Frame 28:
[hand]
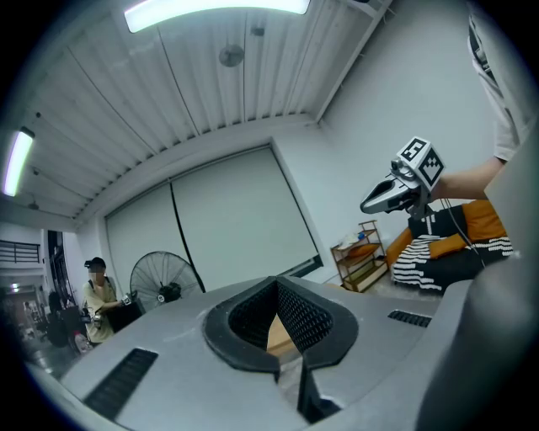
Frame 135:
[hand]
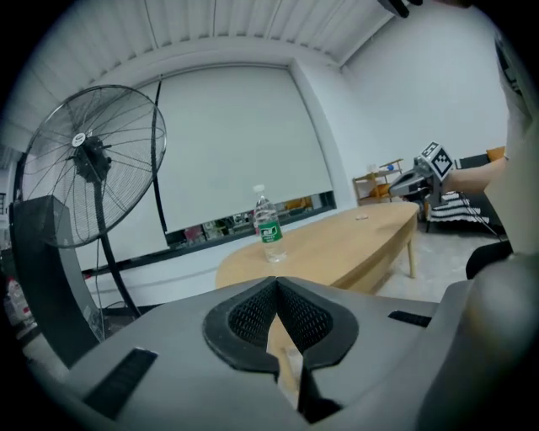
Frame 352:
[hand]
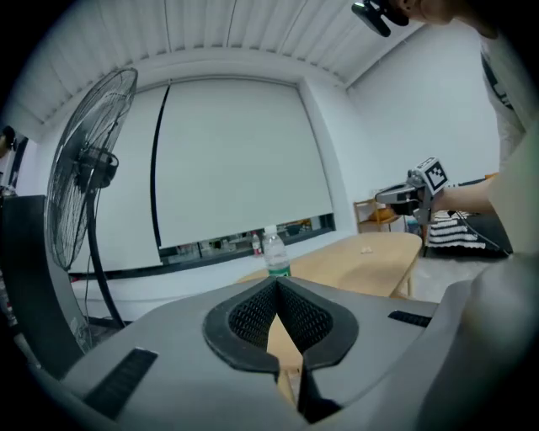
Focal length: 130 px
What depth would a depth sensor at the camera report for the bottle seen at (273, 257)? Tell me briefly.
About 1 ft from the camera.
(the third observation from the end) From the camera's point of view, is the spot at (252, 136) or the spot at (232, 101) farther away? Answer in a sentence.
The spot at (252, 136), it's more distant.
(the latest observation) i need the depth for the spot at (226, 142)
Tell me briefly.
Around 3 ft.
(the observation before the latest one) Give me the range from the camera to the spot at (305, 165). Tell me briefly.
Somewhere near 4 ft.
